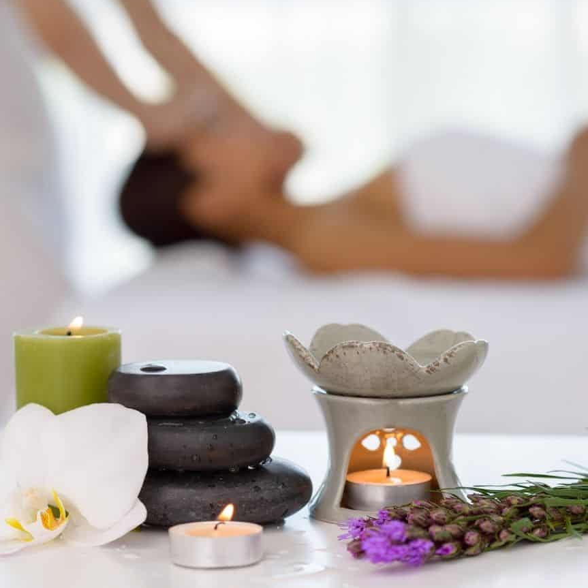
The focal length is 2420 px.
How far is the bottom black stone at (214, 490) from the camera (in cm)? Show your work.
Edges: (140, 501), (312, 486)
Actual size ≈ 7.4 cm
Size in pixels = √((312 − 140)² + (501 − 486)²) = 173 px
Distance = focal length × actual size / size in pixels = 2420 × 7.4 / 173 = 103.5 cm
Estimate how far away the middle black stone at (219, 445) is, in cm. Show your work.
Edges: (148, 447), (274, 438)
Actual size ≈ 5.5 cm
Size in pixels = √((274 − 148)² + (447 − 438)²) = 126 px
Distance = focal length × actual size / size in pixels = 2420 × 5.5 / 126 = 105.6 cm
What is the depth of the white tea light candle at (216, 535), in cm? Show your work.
Edges: (168, 536), (262, 536)
Actual size ≈ 3.9 cm
Size in pixels = 262 − 168 = 94 px
Distance = focal length × actual size / size in pixels = 2420 × 3.9 / 94 = 100.4 cm
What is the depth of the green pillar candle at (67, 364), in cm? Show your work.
Edges: (14, 363), (121, 363)
Actual size ≈ 4.8 cm
Size in pixels = 121 − 14 = 107 px
Distance = focal length × actual size / size in pixels = 2420 × 4.8 / 107 = 108.6 cm
